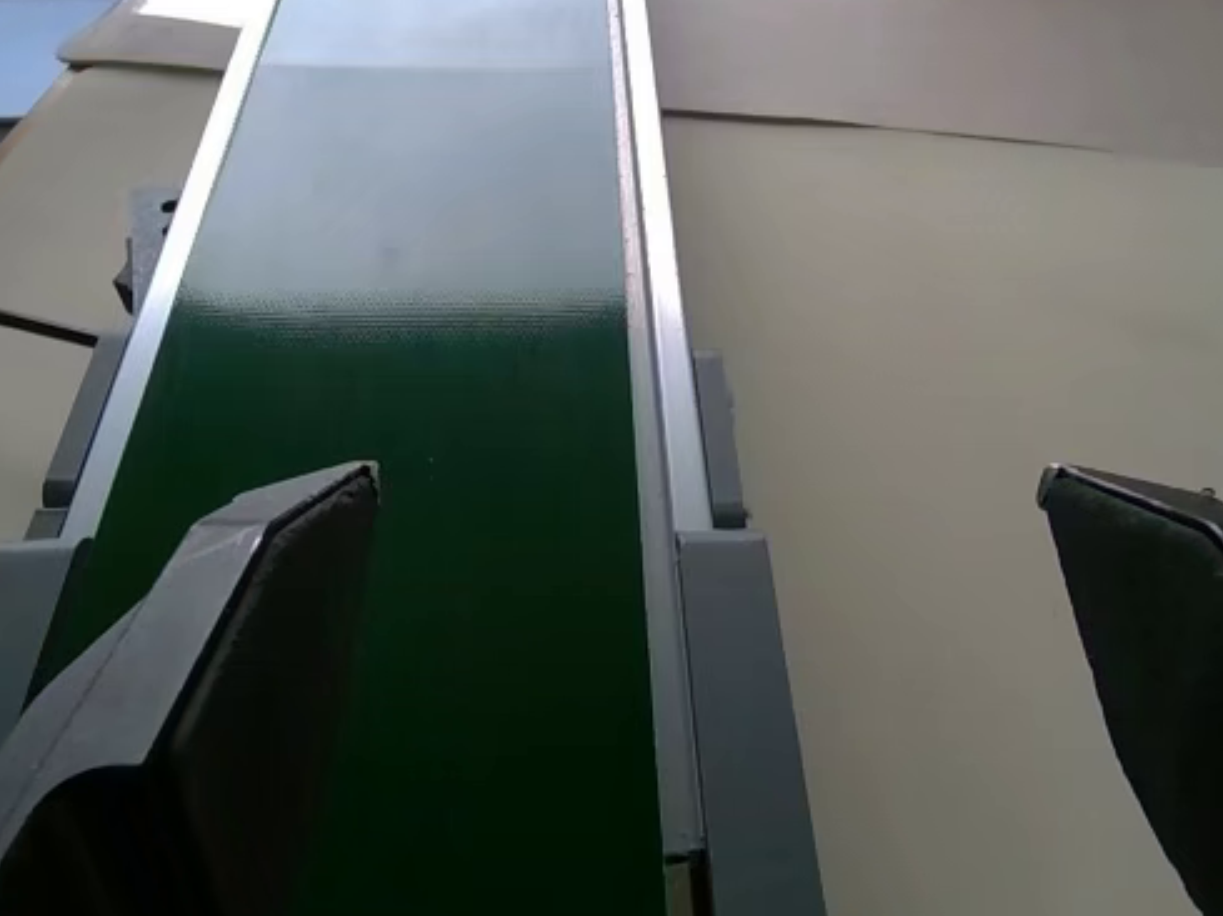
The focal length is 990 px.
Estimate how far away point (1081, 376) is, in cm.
23.7
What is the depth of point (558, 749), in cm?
12.7
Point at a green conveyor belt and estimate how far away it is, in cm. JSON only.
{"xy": [401, 299], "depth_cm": 17.6}
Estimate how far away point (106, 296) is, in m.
0.24
